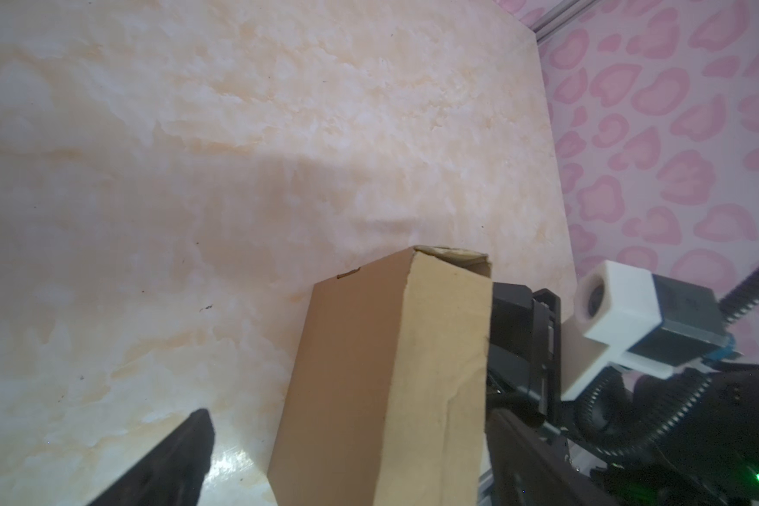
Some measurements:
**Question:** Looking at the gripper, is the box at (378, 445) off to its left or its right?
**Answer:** right

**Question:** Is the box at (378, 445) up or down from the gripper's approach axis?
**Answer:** down

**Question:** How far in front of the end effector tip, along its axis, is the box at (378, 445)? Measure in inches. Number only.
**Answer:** 0.5

